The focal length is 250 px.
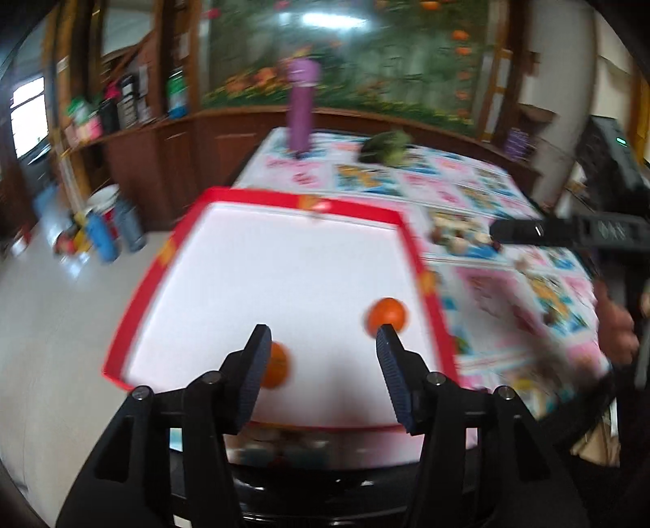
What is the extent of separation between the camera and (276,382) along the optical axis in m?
0.167

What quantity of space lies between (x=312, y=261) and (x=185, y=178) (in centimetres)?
141.2

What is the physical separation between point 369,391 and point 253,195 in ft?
0.889

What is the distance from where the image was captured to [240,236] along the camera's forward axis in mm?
276

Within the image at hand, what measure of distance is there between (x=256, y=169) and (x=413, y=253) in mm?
307

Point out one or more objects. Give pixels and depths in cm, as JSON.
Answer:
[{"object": "green vegetable", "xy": [386, 148], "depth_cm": 49.5}, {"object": "purple bottle", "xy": [301, 106], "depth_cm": 46.5}, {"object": "white tray", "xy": [284, 264], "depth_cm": 25.3}, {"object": "table", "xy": [488, 284], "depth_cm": 27.0}]

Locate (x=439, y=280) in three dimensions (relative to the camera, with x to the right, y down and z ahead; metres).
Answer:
(0.137, 0.015, 0.269)

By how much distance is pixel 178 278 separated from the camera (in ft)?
0.728

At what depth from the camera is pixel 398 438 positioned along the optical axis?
147mm

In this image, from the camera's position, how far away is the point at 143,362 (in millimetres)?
156

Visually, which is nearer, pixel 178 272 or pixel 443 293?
pixel 178 272

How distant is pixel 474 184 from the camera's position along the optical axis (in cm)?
49.7

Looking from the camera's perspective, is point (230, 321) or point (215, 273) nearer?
point (230, 321)

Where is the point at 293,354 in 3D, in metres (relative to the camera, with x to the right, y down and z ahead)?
(-0.022, 0.068, 0.186)

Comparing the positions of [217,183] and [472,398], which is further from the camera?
[217,183]

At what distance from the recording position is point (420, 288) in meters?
0.247

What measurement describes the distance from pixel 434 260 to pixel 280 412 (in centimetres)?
24.9

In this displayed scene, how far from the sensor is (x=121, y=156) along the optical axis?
3.312 feet
